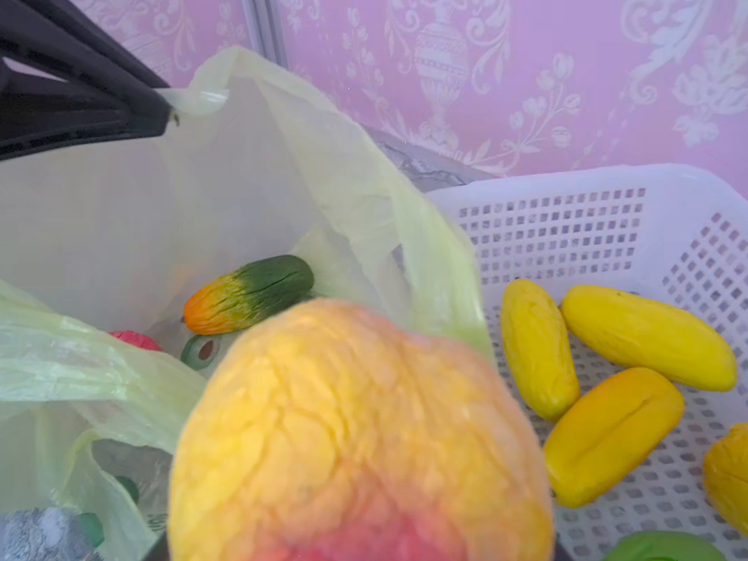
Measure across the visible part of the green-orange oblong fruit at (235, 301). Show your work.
Real size ≈ 12.5 cm
Edge pixels: (187, 326), (308, 265)
Size in the image = √((308 − 187)² + (326 − 265)²) = 136 px
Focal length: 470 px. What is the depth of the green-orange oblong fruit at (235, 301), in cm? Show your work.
Distance = focal length × real size / size in the image = 470 × 12.5 / 136 = 43.2 cm
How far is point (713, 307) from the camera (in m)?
0.368
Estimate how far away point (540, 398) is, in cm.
33.5
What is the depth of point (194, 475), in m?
0.064
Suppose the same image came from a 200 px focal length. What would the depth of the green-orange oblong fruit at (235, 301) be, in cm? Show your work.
Distance = focal length × real size / size in the image = 200 × 12.5 / 136 = 18.4 cm
